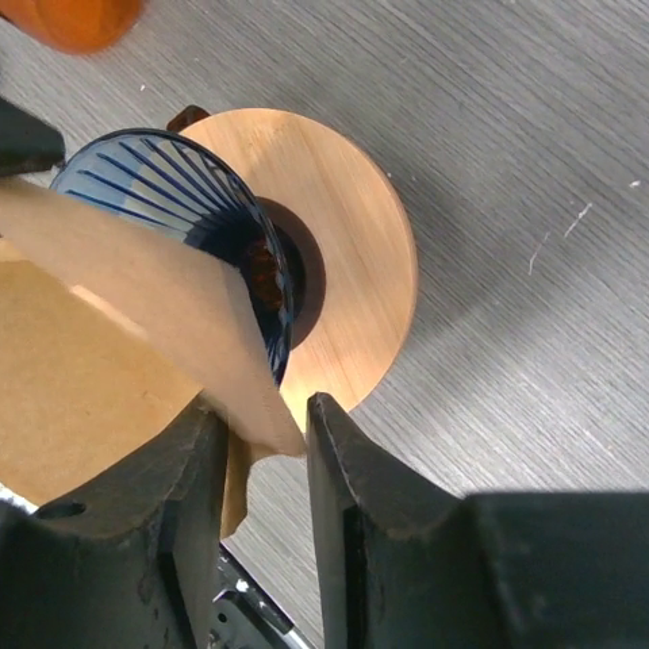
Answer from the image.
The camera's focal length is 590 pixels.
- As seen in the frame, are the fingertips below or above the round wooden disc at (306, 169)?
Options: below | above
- below
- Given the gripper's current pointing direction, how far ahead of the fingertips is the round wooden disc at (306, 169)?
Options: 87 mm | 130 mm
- 87 mm
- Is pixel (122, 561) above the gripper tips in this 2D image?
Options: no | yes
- no
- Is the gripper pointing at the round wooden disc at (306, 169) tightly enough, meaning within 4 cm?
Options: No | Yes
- Yes
